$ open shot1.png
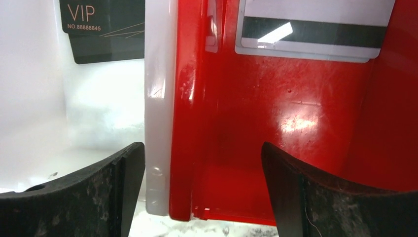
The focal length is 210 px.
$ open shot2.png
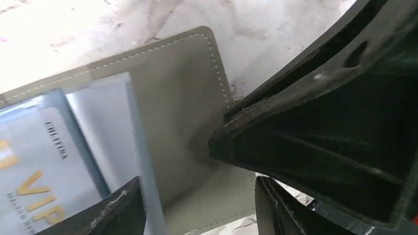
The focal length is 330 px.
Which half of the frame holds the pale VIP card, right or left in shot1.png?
right

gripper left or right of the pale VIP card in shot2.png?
right

